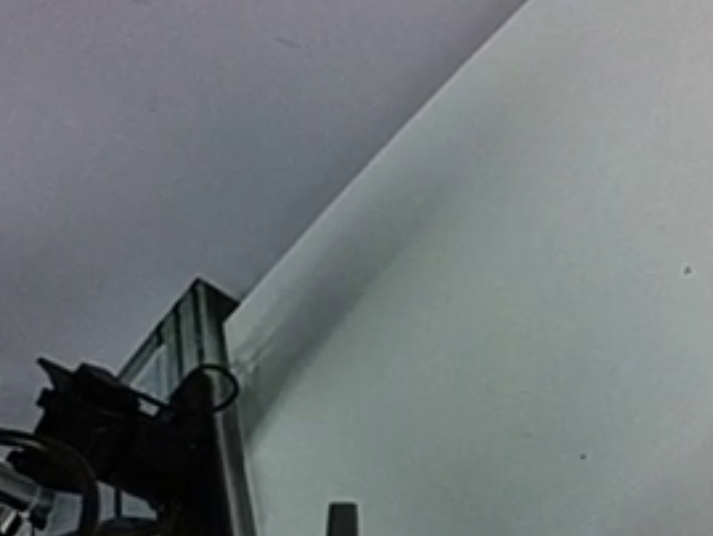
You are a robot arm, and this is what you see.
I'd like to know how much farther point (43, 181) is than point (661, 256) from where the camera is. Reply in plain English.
Relative to the camera, point (43, 181) is deeper than point (661, 256) by 28.1 centimetres.
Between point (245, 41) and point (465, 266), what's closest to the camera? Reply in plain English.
Between point (245, 41) and point (465, 266), the one more in the foreground is point (465, 266).
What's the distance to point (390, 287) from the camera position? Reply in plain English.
The range from the camera to point (390, 287) is 63.8 centimetres.
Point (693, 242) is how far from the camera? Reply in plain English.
Seen from the camera, point (693, 242) lies at a depth of 44.3 centimetres.
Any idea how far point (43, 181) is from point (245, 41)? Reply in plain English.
Point (245, 41) lies at a distance from point (43, 181) of about 20.3 centimetres.
